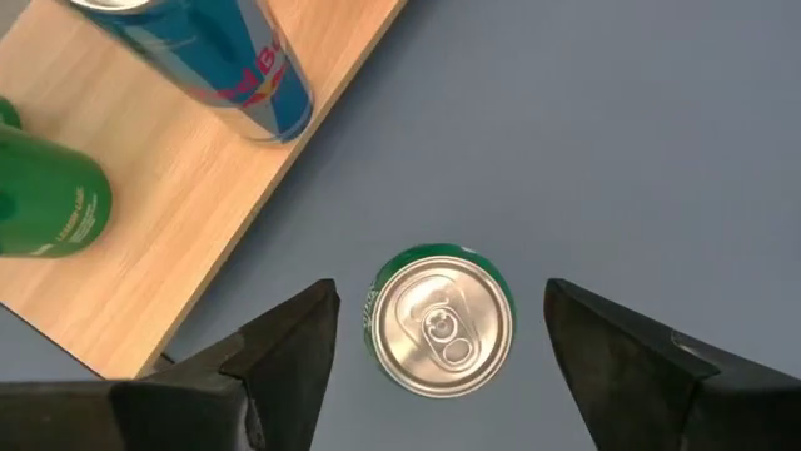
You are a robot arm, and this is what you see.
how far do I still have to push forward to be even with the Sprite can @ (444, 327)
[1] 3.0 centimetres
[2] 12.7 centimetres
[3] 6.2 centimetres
1
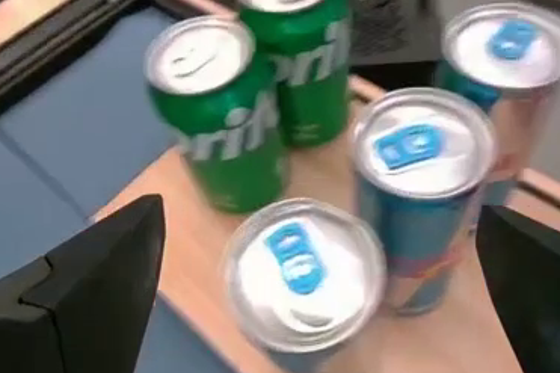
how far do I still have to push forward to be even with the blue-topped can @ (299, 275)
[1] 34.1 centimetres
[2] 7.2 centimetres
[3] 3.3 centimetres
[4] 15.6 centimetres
3
